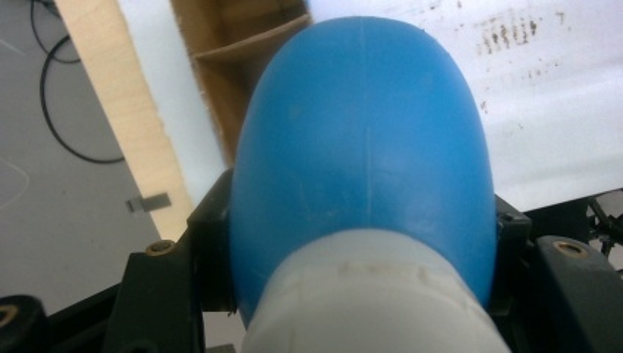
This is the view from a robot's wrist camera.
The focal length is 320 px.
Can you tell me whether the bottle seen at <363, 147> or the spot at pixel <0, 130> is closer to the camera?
Closer: the bottle seen at <363, 147>

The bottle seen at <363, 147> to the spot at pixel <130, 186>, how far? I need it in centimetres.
About 130.5 cm apart.

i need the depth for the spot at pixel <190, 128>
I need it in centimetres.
Its depth is about 43.2 cm.

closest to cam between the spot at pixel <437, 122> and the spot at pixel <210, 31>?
Going with the spot at pixel <437, 122>.

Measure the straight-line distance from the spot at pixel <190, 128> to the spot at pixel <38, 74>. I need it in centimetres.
104.2 cm or so.

